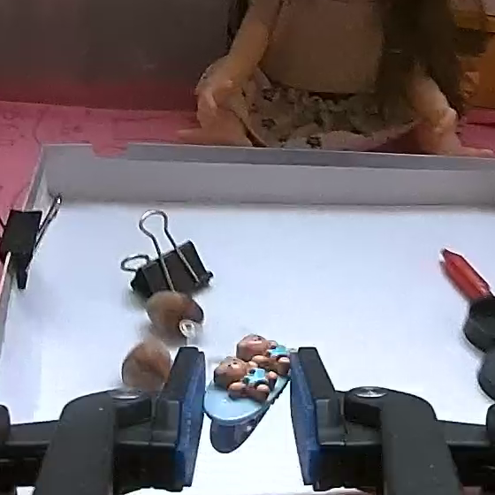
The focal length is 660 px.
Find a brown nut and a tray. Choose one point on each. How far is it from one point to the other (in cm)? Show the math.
Brown nut: at (173, 311), depth ≈ 27.0 cm
Tray: at (321, 251), depth ≈ 34.7 cm
Gap across the image ≈ 7.2 cm
Depth gap = 34.7 − 27.0 = 7.7 cm
Straight-line distance = √(gap across the image² + depth gap²) = √(7.2² + 7.7²) = 10.5 cm
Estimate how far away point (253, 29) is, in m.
0.449
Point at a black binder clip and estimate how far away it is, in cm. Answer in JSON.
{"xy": [178, 267], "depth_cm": 30.0}
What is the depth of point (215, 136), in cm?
41.8
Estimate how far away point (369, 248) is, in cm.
35.4
